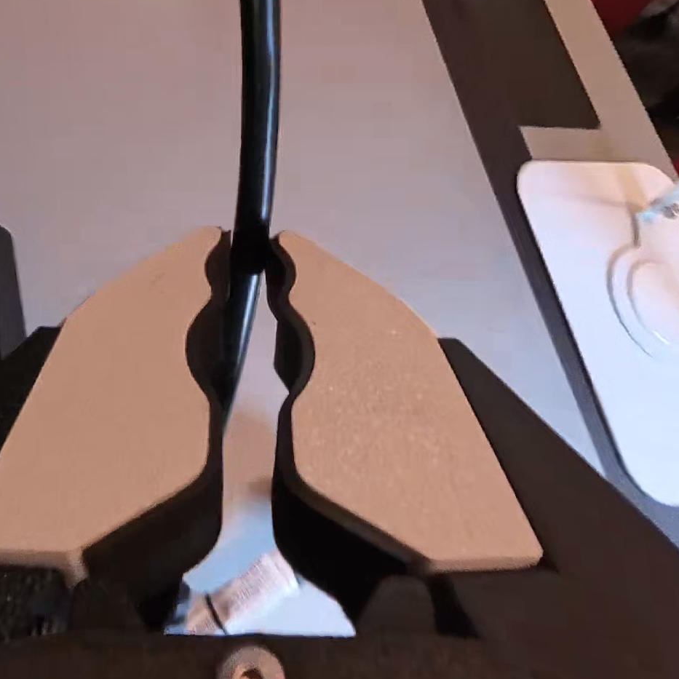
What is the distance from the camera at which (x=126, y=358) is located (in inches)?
3.43

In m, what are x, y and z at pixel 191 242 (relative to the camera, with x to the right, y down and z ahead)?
(-0.031, -0.020, 0.115)

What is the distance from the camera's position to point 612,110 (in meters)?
0.493

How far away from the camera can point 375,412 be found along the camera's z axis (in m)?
0.084

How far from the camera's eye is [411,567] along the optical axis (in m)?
0.068

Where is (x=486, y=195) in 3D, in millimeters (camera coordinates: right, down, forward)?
(93, -97, 395)

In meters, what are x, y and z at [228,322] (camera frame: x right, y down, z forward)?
(-0.027, -0.004, 0.137)

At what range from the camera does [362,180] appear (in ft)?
1.146

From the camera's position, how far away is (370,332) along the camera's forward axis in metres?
0.098

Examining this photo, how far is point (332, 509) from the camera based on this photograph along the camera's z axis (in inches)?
2.81

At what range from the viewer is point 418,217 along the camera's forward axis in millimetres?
361

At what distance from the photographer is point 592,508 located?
7.6 cm
